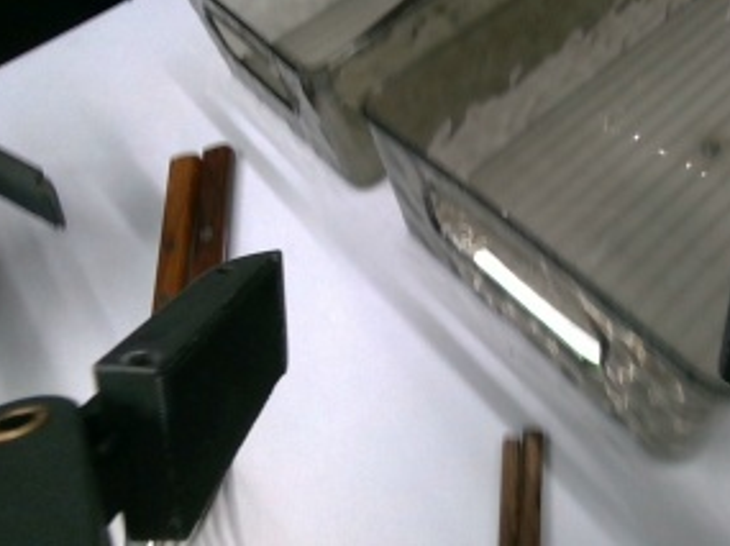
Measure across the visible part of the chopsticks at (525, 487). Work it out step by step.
Physical size ~ 1.4 cm
Opposite edges: (500, 487), (541, 487)
Size in pixels = 541 - 500 = 41 px
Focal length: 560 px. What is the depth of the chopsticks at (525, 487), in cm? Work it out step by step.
Depth = focal length * physical size / size in pixels = 560 * 1.4 / 41 = 19.1 cm
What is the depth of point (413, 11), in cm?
23.0
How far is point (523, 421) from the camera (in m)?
0.205
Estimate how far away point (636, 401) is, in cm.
17.1
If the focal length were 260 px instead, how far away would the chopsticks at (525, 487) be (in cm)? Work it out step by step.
Depth = focal length * physical size / size in pixels = 260 * 1.4 / 41 = 8.9 cm
